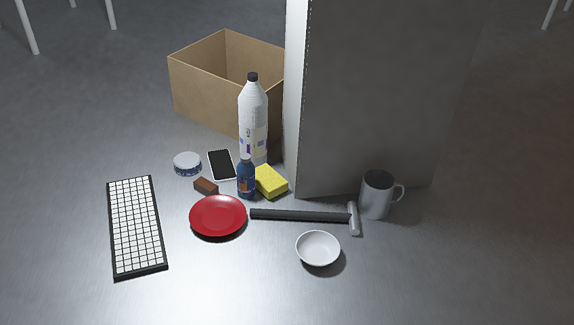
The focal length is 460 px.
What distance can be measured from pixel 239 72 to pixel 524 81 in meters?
1.222

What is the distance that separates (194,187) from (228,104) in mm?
305

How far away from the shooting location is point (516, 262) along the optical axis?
1199mm

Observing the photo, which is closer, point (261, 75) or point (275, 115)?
point (275, 115)

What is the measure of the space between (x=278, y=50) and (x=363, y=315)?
0.971 m

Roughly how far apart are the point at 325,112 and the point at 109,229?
0.650 meters

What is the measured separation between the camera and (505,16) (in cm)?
252.4

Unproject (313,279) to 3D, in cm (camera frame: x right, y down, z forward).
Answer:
(6.6, 29.2, 113.1)

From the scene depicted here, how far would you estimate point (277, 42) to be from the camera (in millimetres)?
2160

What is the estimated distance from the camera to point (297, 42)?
1114 mm

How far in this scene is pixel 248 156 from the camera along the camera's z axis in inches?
49.92

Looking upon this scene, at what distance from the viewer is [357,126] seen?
121.6cm

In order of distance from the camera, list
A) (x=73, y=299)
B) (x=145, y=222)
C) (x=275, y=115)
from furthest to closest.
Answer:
1. (x=275, y=115)
2. (x=145, y=222)
3. (x=73, y=299)

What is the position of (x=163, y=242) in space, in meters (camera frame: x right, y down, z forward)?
(-0.322, 0.209, 1.186)

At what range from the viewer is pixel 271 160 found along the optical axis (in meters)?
1.481

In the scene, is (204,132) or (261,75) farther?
(261,75)

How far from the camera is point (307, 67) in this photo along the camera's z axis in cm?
107.3
